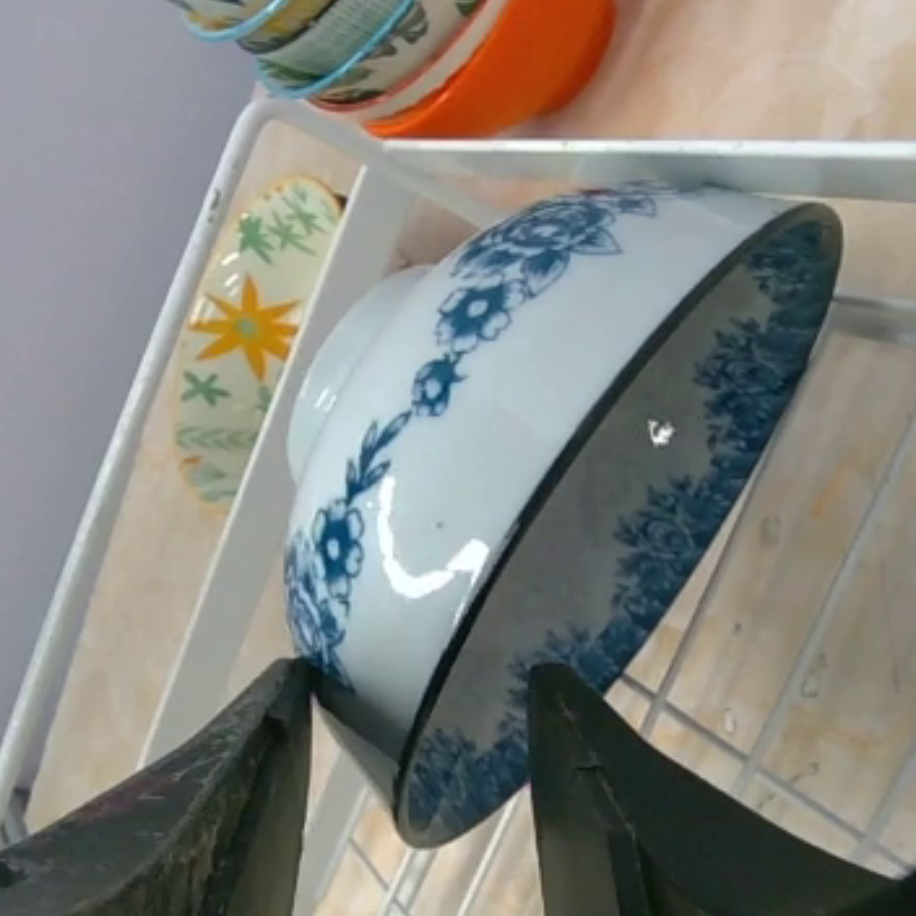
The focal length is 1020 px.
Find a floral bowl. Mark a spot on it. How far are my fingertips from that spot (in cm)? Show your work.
Where the fingertips would meet: at (424, 688), depth ≈ 14.9 cm
Floral bowl: at (534, 425), depth ≈ 11.5 cm
Forward = object depth - fingertip depth = 11.5 - 14.9 = -3.4 cm
Right of the fingertips ≈ 1.3 cm
Down from the fingertips ≈ -3.4 cm
Distance = √(forward² + right² + down²) = √((-3.4)² + 1.3² + (-3.4)²) = 5.0 cm
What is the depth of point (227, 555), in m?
0.237
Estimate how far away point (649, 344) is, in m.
0.115
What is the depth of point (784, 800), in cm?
23.1
